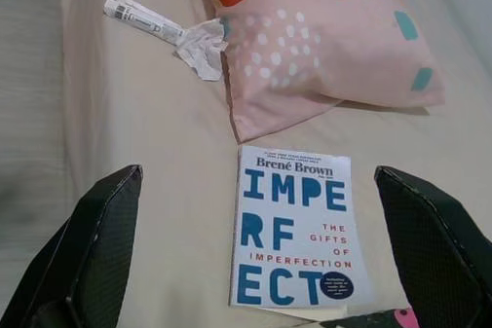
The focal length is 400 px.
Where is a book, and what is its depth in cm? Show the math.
Location: (290, 228)
Opposite edges: (235, 229), (358, 238)
Size in pixels = sqrt((358 - 235)^2 + (238 - 229)^2) = 123 px
Physical size ≈ 15.0 cm
Distance from the camera = focal length * physical size / size in pixels = 400 * 15.0 / 123 = 48.8 cm
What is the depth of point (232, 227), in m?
0.475
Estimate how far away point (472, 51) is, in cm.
94.2
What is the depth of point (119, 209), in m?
0.093
